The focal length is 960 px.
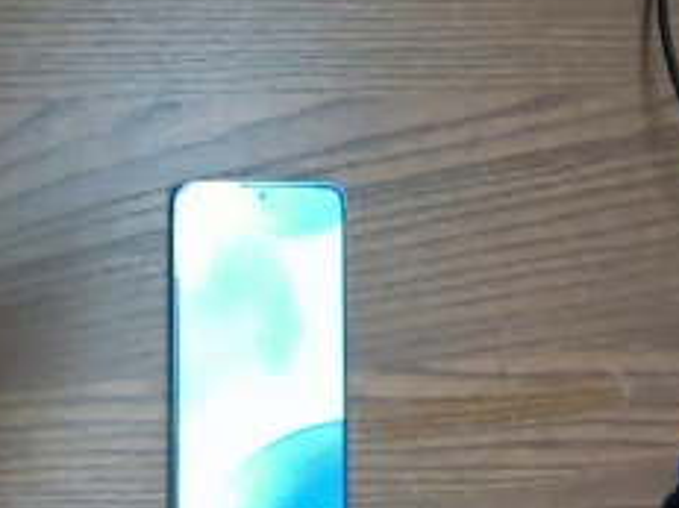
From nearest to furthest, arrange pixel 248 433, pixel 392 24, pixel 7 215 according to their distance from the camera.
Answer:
pixel 7 215
pixel 248 433
pixel 392 24

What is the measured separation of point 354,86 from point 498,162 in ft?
0.251

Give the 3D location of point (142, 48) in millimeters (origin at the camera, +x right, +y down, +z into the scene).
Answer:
(-84, -88, 399)

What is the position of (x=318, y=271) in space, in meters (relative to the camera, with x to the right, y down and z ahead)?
(-0.010, 0.007, 0.418)

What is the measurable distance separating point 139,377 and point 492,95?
8.08 inches

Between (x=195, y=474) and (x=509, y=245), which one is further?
(x=509, y=245)

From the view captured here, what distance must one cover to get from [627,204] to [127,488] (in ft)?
0.868

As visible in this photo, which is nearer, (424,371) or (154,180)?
(154,180)

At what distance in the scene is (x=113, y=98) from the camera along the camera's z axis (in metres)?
0.395

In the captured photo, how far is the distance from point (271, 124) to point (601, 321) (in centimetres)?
18.0

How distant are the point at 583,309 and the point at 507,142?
8.5 centimetres

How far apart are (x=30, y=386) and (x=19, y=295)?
0.038m

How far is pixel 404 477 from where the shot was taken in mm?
444

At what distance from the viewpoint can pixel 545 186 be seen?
46.5 cm

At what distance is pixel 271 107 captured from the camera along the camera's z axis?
0.419m

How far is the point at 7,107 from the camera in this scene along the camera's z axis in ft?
1.246

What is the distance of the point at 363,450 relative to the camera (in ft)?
1.433

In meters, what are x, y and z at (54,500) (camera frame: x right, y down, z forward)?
(-0.118, 0.102, 0.391)

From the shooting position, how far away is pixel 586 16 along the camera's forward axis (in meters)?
0.471

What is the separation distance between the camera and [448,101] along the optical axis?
1.468 ft

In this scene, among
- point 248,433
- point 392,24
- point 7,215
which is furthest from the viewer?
point 392,24

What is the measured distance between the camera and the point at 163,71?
402 millimetres

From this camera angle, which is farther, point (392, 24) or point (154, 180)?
point (392, 24)
